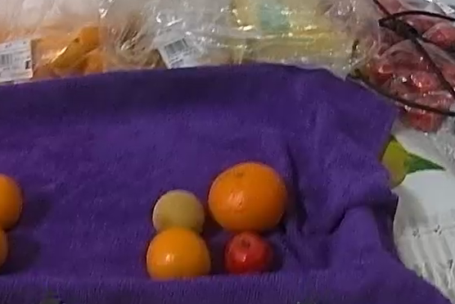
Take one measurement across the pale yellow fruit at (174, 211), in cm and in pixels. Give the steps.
Real size ~ 2.7 cm
Edge pixels: (153, 211), (204, 211)
Size in pixels = 204 - 153 = 51 px
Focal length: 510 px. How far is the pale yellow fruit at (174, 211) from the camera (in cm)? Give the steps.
Depth = focal length * real size / size in pixels = 510 * 2.7 / 51 = 27.0 cm
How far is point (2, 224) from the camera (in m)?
0.29
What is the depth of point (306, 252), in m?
0.26
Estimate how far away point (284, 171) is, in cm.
30.1
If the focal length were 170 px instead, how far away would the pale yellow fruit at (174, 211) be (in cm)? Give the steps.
Depth = focal length * real size / size in pixels = 170 * 2.7 / 51 = 9.0 cm
